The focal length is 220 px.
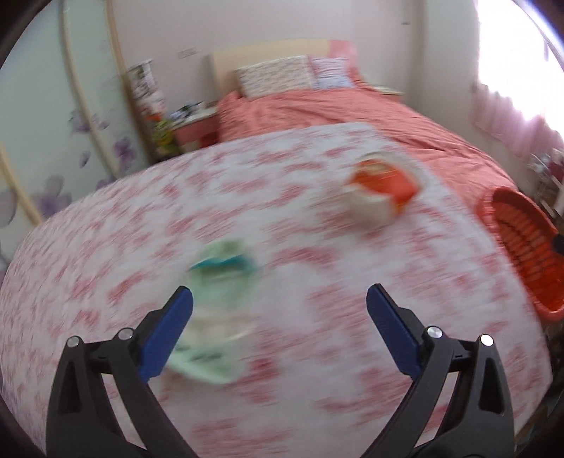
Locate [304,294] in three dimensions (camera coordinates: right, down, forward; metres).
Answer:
(0.018, 0.050, 0.163)

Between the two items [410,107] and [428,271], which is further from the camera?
[410,107]

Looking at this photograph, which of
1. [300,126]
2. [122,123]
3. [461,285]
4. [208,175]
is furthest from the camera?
[122,123]

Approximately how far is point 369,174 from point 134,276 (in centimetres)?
27.1

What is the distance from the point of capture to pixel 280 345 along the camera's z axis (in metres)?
0.137

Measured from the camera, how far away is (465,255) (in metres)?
0.161

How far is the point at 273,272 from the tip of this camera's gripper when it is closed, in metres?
0.050

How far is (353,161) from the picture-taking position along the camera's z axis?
0.286 metres

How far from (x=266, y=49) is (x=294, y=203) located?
206.8 centimetres

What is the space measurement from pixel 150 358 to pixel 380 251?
18.7cm

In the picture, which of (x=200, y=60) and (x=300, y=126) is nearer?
(x=300, y=126)

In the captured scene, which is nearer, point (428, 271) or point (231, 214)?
point (428, 271)

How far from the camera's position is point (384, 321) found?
0.279 feet

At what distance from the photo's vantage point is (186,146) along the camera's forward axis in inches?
66.87

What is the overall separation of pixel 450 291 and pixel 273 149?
31.1cm

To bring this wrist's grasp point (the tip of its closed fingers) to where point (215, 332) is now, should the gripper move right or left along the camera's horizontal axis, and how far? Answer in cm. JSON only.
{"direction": "left", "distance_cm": 5.0}

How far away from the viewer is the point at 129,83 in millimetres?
1300

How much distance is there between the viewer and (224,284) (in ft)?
0.577

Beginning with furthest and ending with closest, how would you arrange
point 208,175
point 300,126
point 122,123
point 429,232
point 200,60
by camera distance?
point 200,60, point 122,123, point 300,126, point 208,175, point 429,232

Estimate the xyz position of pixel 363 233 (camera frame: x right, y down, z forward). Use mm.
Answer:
(79, 4, 197)

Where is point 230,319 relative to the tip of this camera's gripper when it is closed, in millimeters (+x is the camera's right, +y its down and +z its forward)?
(-39, 34, 24)

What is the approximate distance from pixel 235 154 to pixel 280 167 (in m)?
0.096

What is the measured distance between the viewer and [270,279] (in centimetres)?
17.6

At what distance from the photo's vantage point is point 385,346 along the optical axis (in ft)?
0.409

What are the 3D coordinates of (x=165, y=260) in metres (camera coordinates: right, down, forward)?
(-0.119, 0.032, 0.200)

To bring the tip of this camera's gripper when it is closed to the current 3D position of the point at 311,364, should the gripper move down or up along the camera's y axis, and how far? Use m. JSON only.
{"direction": "down", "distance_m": 0.056}

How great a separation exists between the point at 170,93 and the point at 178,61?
341 millimetres
